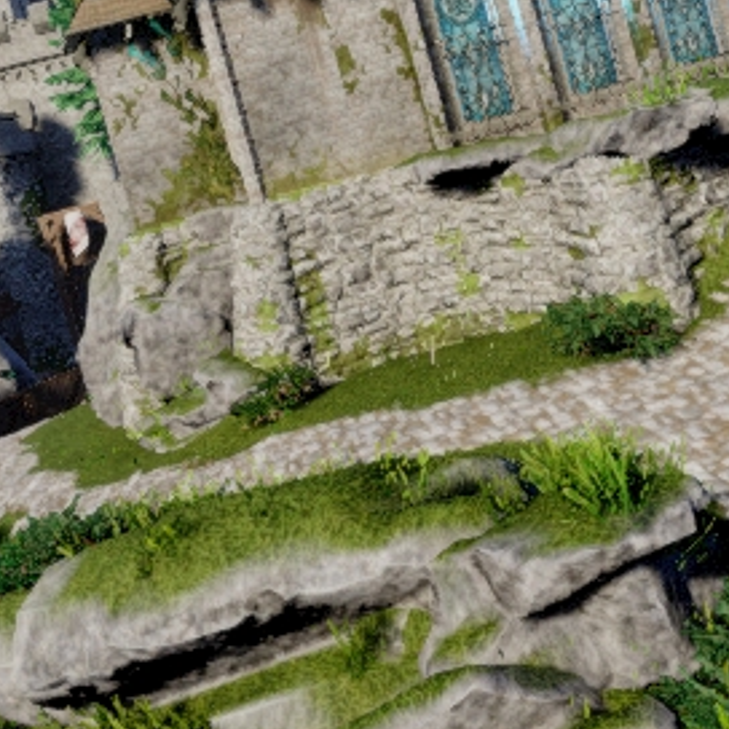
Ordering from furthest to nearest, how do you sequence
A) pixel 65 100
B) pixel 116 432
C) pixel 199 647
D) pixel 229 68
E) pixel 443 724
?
1. pixel 65 100
2. pixel 116 432
3. pixel 229 68
4. pixel 199 647
5. pixel 443 724

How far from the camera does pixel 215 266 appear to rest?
22.4 m

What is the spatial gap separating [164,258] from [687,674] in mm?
17420

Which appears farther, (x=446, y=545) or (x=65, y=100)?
(x=65, y=100)

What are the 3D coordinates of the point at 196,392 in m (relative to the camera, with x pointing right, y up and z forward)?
(-3.86, -0.47, 20.14)

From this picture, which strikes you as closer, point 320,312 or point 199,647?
point 199,647

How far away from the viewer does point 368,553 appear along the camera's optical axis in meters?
10.1

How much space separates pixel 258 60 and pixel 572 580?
1551cm

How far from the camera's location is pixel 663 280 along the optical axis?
54.4ft

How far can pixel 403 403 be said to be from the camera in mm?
16977

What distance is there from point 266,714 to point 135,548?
2.85 meters

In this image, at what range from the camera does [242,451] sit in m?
17.9

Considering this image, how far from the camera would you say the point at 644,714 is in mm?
7989

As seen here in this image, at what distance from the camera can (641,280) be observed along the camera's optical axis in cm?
1657

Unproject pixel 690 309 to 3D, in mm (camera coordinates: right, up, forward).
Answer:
(6180, 1186, 16678)

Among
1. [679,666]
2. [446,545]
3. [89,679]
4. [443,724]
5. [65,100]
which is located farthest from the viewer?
[65,100]

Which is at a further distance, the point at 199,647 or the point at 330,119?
the point at 330,119

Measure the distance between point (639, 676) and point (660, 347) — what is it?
324 inches

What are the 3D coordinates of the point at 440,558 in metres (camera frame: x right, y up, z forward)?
(0.79, -1.91, 9.72)

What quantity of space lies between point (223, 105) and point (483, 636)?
14.8 metres

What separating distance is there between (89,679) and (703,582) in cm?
765

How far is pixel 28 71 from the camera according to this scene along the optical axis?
54085mm

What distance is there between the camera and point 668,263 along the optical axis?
54.5ft
